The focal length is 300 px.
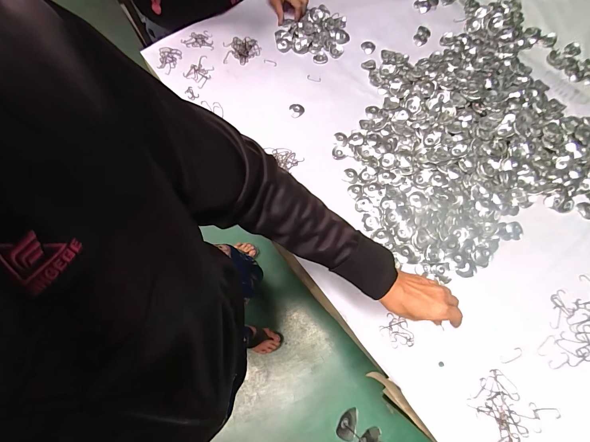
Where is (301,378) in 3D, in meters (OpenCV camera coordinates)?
(0.028, 0.636, 1.190)

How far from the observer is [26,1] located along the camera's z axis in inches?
4.88

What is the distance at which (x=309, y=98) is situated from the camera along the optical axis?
713 mm

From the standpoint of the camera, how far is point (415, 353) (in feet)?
1.69

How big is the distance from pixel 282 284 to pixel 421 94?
0.92 metres

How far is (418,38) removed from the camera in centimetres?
77.4

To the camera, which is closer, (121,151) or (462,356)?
(121,151)

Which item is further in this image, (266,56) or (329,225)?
(266,56)

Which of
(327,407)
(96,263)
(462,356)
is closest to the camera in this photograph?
(96,263)

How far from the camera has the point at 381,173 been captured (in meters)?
0.63

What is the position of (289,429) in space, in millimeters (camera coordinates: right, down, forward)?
(-22, 793, 1123)

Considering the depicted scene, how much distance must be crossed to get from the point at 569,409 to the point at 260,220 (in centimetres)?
59.2

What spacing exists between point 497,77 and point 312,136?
45.9 cm

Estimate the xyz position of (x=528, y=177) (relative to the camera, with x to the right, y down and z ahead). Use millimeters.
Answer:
(481, -89, 610)

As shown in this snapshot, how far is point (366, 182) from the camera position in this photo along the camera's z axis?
630 mm

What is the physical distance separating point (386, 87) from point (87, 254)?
0.73m

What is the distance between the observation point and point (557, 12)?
32.16 inches

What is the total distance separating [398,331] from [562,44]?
0.86 metres

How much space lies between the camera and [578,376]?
0.50 meters

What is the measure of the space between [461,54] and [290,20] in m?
0.45

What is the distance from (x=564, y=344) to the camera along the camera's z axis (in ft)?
1.70

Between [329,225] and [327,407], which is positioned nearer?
[329,225]

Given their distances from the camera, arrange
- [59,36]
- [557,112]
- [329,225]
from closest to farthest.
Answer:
[59,36], [329,225], [557,112]
